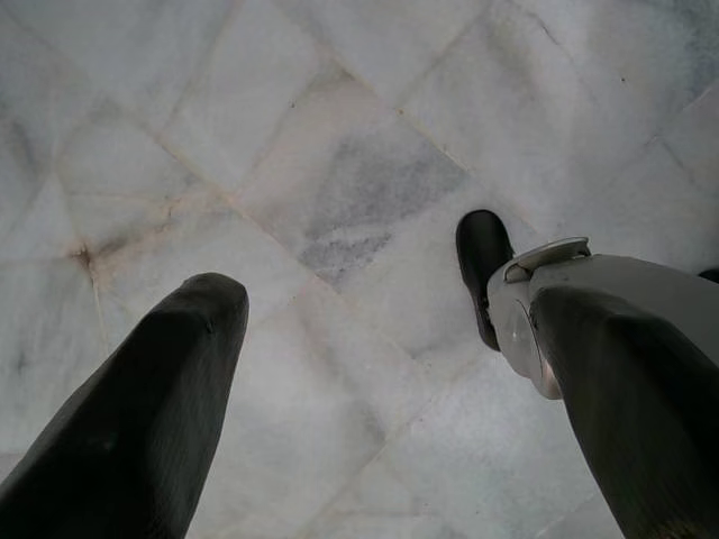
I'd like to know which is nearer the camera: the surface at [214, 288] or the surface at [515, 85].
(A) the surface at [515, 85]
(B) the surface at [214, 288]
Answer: (B) the surface at [214, 288]
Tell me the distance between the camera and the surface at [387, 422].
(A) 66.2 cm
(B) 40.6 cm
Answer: (A) 66.2 cm
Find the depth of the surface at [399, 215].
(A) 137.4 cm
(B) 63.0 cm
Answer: (B) 63.0 cm
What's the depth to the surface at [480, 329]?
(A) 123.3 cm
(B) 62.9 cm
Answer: (B) 62.9 cm
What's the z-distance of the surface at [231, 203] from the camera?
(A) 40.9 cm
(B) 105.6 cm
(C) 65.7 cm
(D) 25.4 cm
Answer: (C) 65.7 cm
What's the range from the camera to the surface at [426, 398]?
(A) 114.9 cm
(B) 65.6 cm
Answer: (B) 65.6 cm
